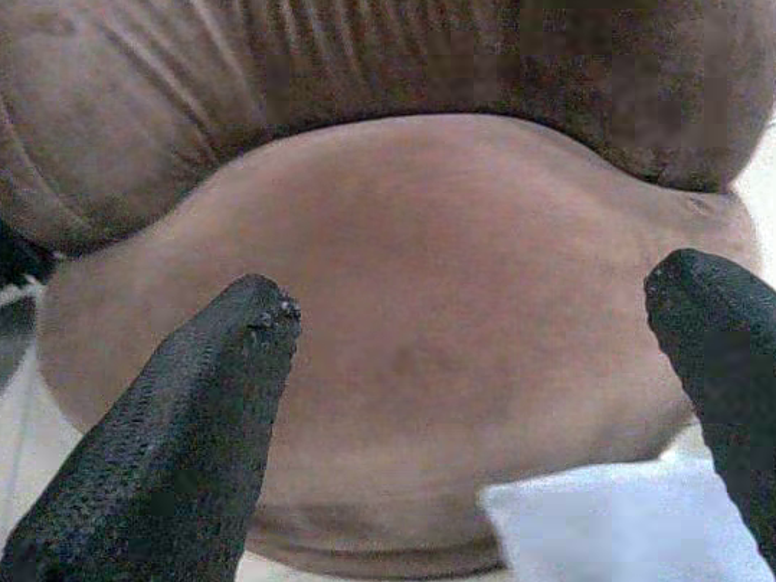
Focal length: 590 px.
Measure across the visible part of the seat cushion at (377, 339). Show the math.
Physical size ≈ 58.5 cm
Edges: (296, 565), (458, 115)
Size in the image = √((458 - 296)² + (565 - 115)²) = 478 px
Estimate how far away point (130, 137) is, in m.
0.662
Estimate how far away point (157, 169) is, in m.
0.697
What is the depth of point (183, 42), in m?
0.693
